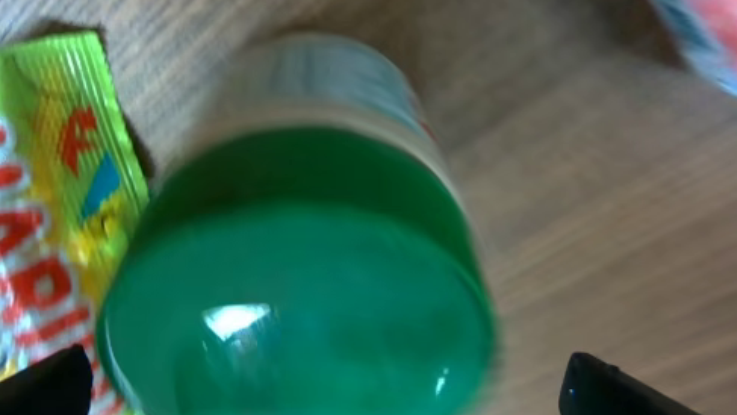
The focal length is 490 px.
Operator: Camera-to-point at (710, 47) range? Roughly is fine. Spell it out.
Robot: twelve centimetres
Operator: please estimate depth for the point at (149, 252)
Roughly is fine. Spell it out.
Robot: seven centimetres
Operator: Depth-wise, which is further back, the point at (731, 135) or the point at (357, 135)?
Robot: the point at (731, 135)
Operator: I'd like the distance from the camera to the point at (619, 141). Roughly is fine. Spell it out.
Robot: sixteen centimetres
